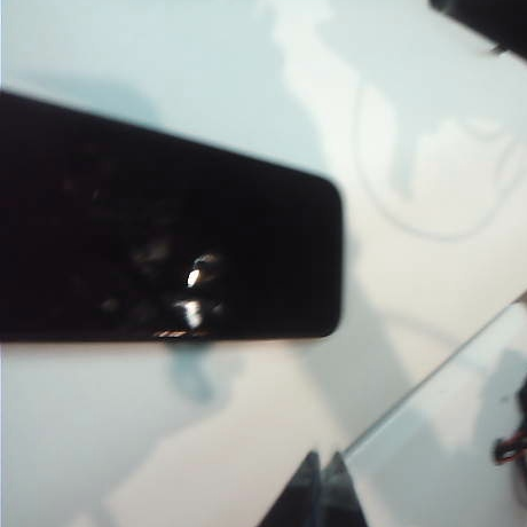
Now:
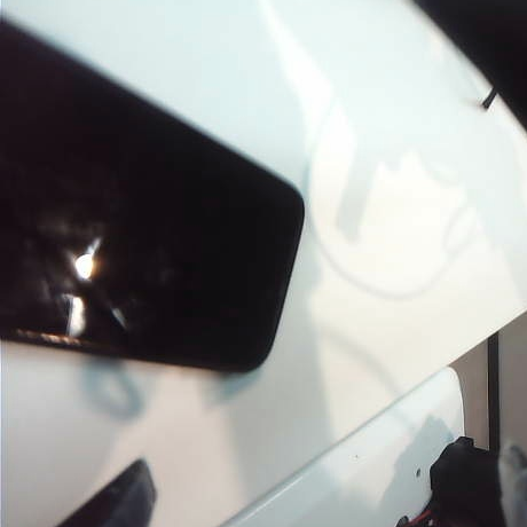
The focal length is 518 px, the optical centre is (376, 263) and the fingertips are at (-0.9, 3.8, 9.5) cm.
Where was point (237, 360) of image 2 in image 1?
[314, 328]
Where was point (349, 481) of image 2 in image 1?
[441, 413]
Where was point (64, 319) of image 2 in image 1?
[183, 318]
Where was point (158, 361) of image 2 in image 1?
[246, 338]
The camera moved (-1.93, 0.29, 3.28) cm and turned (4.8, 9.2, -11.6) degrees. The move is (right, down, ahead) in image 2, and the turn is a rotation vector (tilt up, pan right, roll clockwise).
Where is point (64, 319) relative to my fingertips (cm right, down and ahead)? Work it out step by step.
In image 1: (183, 318)
Lens distortion: small
With the camera's turn undone = (183, 318) rotated by (-4.8, -9.2, 11.6) degrees = (67, 316)
Parallax in x = 67 − 64 = 3 px, too small to triangulate
Depth by eye ≈ 14.5 cm
Right of the camera = (x − centre x) × depth ÷ focal length = (64 − 376) × 14.5 ÷ 518 = -8.7 cm
Down from the camera = (y − centre y) × depth ÷ focal length = (319 − 263) × 14.5 ÷ 518 = 1.6 cm
From the fingertips = (right, down, depth) − fingertips = (-8.7, 1.6, 14.5) − (-0.9, 3.8, 9.5) = (-7.8, -2.2, 5.0) cm
Between the fingers? no
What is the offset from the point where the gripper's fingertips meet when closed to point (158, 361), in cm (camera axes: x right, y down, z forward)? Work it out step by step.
In image 1: (246, 338)
Lens distortion: small, but the shift is too small to rely on once the turn is undone
Depth by eye ≈ 17.1 cm
Right of the camera = (x − centre x) × depth ÷ focal length = (158 − 376) × 17.1 ÷ 518 = -7.2 cm
Down from the camera = (y − centre y) × depth ÷ focal length = (361 − 263) × 17.1 ÷ 518 = 3.2 cm
From the fingertips = (right, down, depth) − fingertips = (-7.2, 3.2, 17.1) − (-0.9, 3.8, 9.5) = (-6.3, -0.6, 7.6) cm
Between the fingers? no
